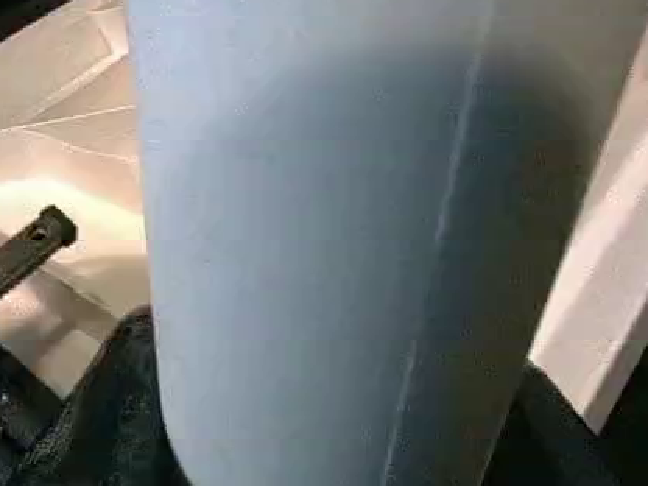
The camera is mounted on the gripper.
Between the leg at (385,228) and the surface at (154,482), the distance is 38 millimeters.
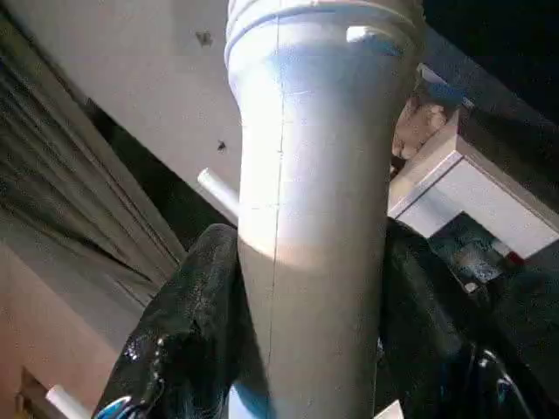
Between the leg at (307,219) and the surface at (375,111), the distance is 30 millimeters.
